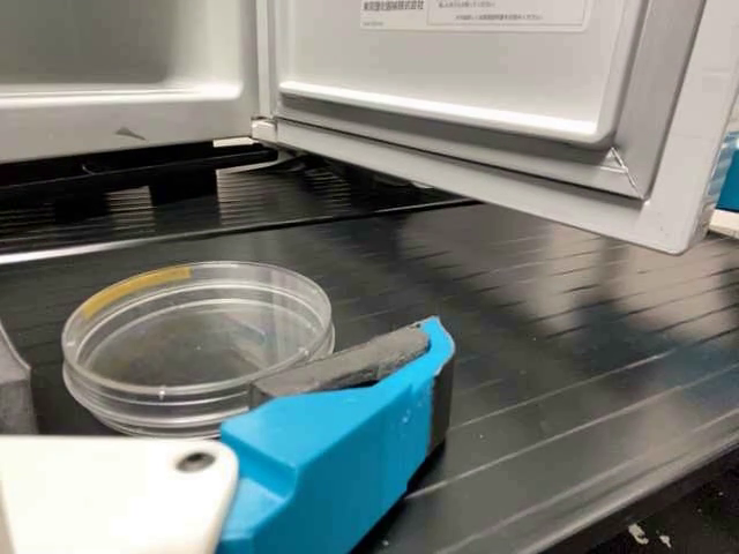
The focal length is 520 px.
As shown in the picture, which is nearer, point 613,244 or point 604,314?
point 604,314

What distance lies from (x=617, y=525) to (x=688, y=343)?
116 millimetres

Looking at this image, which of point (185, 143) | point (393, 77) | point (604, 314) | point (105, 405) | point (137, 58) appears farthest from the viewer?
point (137, 58)

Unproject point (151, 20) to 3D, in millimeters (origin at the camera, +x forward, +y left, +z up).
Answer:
(481, 197, 233)

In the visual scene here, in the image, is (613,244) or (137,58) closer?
(613,244)

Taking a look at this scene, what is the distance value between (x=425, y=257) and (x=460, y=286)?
42 millimetres

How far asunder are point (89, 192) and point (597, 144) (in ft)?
1.009

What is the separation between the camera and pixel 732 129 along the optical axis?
0.199 meters

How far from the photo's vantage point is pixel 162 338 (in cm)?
20.6

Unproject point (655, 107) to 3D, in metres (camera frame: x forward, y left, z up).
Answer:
(0.209, -0.116, 0.066)

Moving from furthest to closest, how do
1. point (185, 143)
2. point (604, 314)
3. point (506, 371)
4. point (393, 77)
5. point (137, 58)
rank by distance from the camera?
1. point (137, 58)
2. point (185, 143)
3. point (393, 77)
4. point (604, 314)
5. point (506, 371)

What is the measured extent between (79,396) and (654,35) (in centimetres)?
24.5

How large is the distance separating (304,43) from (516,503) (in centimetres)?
33.4

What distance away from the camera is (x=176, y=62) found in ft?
1.549

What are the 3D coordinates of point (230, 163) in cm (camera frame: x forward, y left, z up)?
(43.3, 11.2, 9.2)

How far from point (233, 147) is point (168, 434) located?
1.119 ft

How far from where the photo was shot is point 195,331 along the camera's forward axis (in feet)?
0.697

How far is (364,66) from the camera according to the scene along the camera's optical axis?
13.03 inches

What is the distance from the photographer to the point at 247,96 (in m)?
0.434

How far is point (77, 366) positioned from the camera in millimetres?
165

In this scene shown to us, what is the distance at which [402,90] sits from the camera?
311mm

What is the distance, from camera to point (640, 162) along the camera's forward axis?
0.717 feet

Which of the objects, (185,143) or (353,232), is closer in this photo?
(353,232)
